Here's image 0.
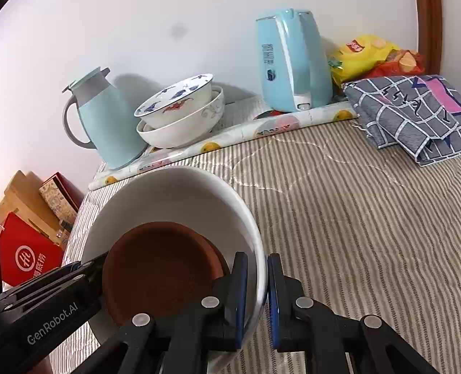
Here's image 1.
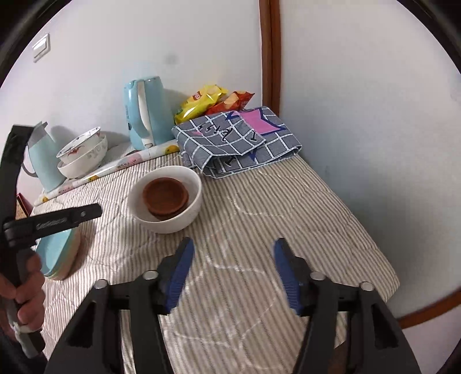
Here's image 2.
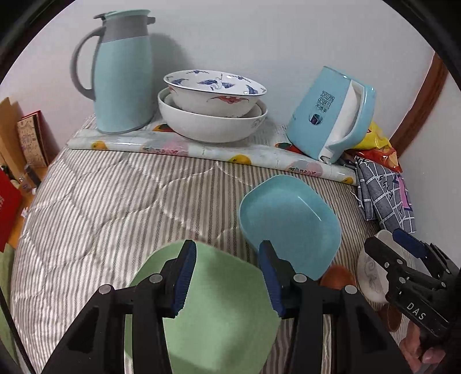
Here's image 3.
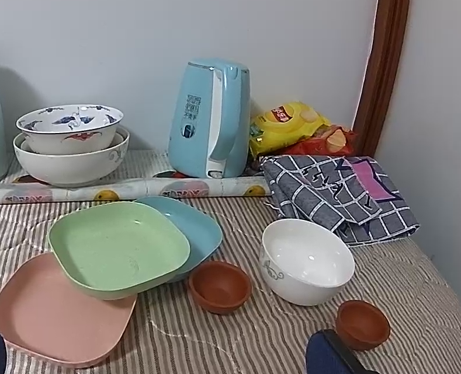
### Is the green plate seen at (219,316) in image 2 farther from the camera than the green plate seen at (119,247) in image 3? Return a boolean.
False

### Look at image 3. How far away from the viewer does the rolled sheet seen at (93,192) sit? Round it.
Roughly 51 centimeters.

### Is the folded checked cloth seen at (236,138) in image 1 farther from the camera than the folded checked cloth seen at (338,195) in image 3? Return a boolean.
False

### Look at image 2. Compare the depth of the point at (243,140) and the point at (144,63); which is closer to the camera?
The point at (144,63).

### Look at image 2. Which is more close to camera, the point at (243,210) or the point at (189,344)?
The point at (189,344).

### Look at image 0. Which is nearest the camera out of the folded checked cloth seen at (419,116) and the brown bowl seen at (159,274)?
The brown bowl.

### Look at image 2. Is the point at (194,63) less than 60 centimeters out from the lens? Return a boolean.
True

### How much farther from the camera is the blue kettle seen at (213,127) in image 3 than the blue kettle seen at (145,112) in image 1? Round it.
21 centimeters.

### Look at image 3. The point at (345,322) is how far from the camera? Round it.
Roughly 39 centimeters.

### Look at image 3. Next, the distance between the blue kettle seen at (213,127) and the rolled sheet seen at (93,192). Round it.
Roughly 21 centimeters.

